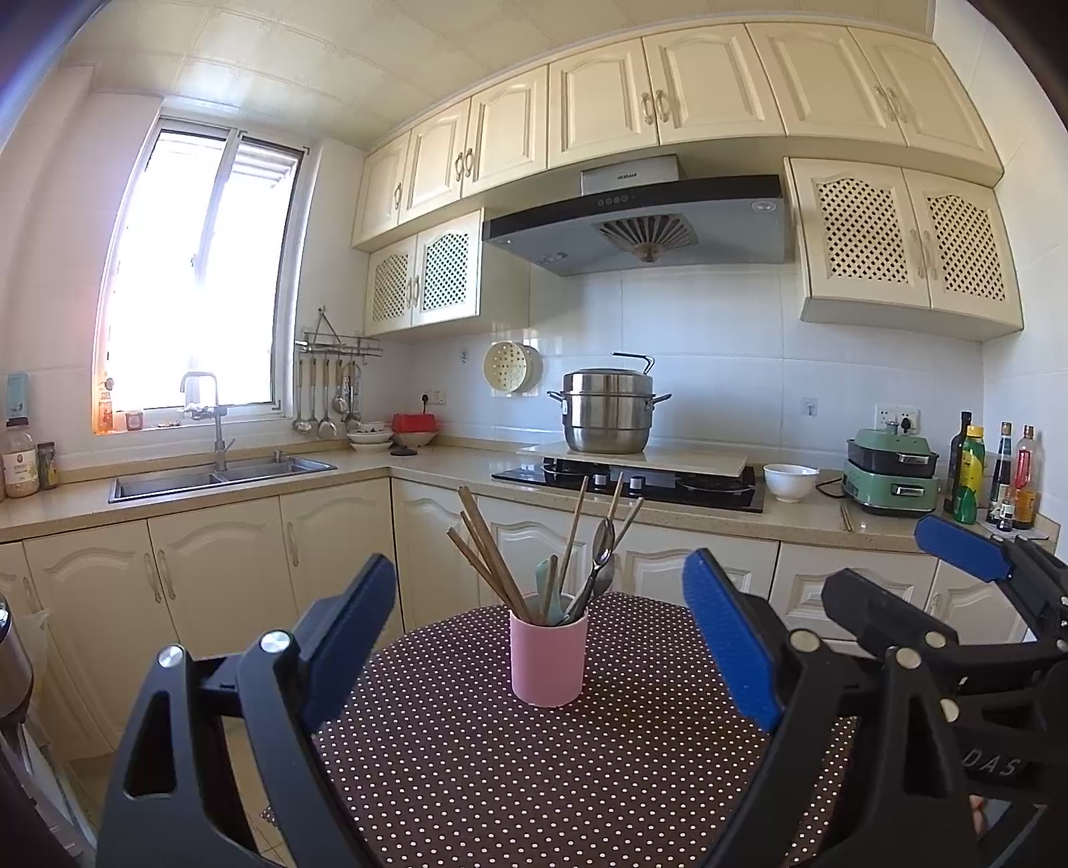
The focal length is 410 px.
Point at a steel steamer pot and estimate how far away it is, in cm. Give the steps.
Location: (606, 405)
Edge pixels: (564, 430), (653, 390)
Apparent span = sqrt((653 - 564)**2 + (430 - 390)**2) = 98 px
Actual span ~ 28.9 cm
Distance from the camera = focal length * actual span / apparent span = 410 * 28.9 / 98 = 120.9 cm
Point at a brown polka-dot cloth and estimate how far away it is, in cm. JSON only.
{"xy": [446, 770], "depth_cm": 27.6}
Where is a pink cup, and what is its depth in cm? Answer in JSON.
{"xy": [547, 655], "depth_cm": 37.0}
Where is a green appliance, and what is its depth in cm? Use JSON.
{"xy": [888, 474], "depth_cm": 68.8}
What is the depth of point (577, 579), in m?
1.010
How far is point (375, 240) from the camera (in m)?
1.630
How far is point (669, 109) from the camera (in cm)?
84.6
